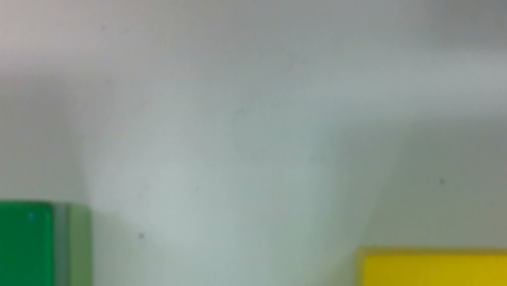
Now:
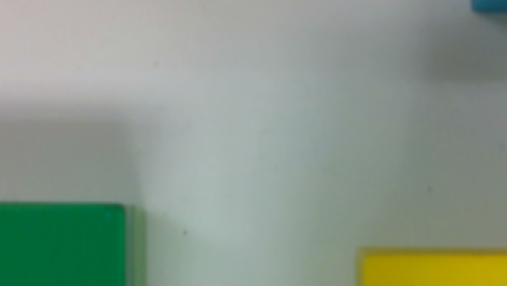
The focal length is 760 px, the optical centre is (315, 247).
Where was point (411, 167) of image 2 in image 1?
[418, 156]
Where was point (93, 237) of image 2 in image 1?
[12, 245]
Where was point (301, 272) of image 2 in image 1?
[285, 284]
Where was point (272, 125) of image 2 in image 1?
[247, 103]
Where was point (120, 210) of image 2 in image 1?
[48, 209]
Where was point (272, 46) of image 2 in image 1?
[247, 4]
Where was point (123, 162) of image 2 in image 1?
[61, 149]
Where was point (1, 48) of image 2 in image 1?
out of view
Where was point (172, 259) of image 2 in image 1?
[125, 269]
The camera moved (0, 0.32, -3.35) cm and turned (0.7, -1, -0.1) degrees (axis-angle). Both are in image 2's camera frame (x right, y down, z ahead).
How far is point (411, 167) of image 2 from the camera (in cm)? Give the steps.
Same point in image 1: (418, 156)
Lens distortion: small
Corrected for the turn = (418, 156) rotated by (-0.7, 1, 0.1) degrees = (432, 165)
Parallax in x = 432 − 411 = 21 px
Pixels from centre = 432 − 315 = 117 px
Depth = (focal length × move right − pixels from centre × move ahead) ÷ parallax = (760 × 0 − 117 × (-3.35)) ÷ 21 = (0 − (-391.95)) ÷ 21 = 391.95 ÷ 21 = 18.7 cm
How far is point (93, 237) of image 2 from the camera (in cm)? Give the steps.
Same point in image 1: (12, 245)
Lens distortion: small
Corrected for the turn = (12, 245) rotated by (-0.7, 1, 0.1) degrees = (27, 254)
Parallax in x = 27 − 93 = -66 px
Pixels from centre = 27 − 315 = -288 px
Depth = (focal length × move right − pixels from centre × move ahead) ÷ parallax = (760 × 0 − (-288) × (-3.35)) ÷ (-66) = (0 − 964.8) ÷ (-66) = -964.8 ÷ (-66) = 14.6 cm
